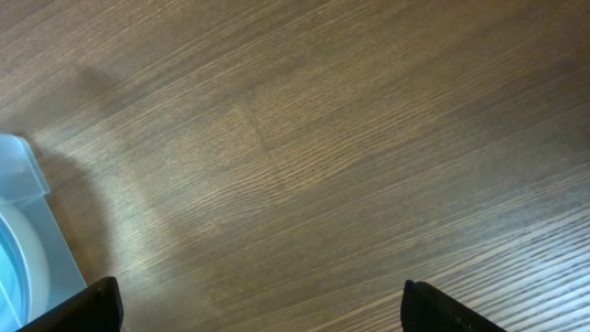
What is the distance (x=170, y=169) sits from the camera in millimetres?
339

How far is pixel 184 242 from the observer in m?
0.341

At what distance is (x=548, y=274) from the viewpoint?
318 millimetres

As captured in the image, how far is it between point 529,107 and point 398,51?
0.390ft

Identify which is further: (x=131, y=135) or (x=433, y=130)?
(x=131, y=135)

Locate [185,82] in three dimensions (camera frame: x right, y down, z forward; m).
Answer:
(-0.105, -0.080, 0.334)

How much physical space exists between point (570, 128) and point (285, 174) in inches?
9.55

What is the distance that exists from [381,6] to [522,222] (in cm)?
22.3

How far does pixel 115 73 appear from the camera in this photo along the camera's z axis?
0.340m

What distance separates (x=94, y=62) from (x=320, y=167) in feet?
0.807

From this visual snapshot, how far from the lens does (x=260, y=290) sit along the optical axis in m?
0.337

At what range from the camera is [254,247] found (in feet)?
1.103

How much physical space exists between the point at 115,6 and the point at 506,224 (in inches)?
16.29

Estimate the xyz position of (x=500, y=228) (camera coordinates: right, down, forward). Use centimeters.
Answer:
(17.6, 5.4, 31.9)

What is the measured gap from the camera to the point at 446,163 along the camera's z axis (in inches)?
12.61

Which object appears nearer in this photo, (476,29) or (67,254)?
(476,29)

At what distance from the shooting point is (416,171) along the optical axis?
12.69 inches

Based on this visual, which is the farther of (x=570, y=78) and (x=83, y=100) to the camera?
(x=83, y=100)

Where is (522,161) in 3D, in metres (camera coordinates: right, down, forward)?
(0.192, -0.004, 0.316)

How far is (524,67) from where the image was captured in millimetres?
312

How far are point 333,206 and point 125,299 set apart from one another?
22.8 cm
